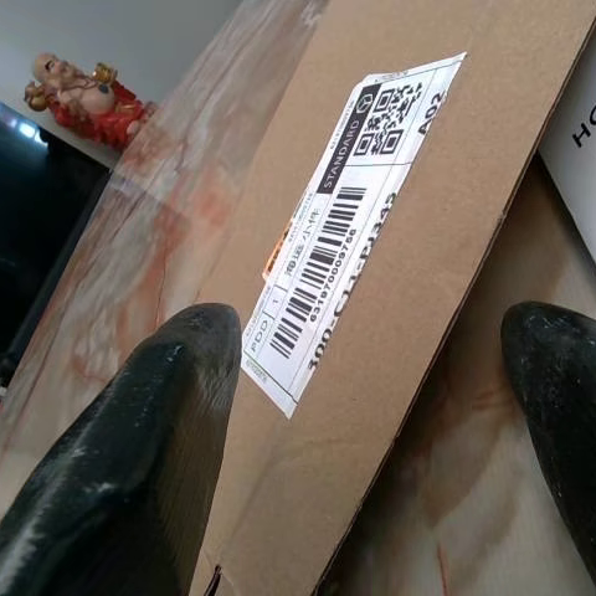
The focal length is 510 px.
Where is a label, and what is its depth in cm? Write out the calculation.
Pixel: (339, 224)
Opposite edges: (258, 386), (408, 70)
Size in pixels = √((408 − 258)² + (386 − 70)²) = 350 px
Real size ≈ 10.6 cm
Distance from the camera = focal length × real size ÷ size in pixels = 510 × 10.6 ÷ 350 = 15.4 cm
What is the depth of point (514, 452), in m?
0.097
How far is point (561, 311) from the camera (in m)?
0.089
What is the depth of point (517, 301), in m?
0.113
